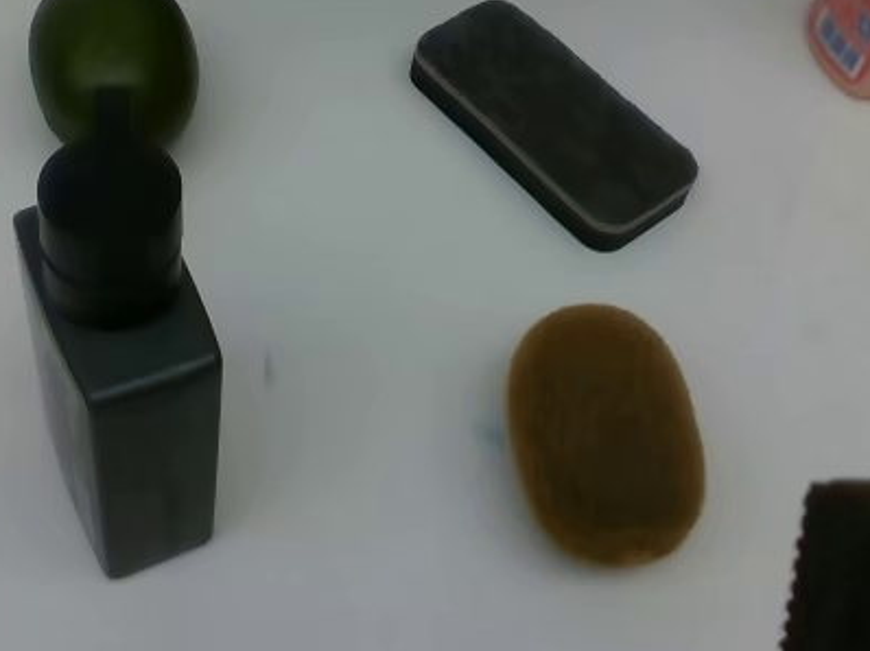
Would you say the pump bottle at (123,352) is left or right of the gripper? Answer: left
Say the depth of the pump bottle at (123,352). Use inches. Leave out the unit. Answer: 11.9
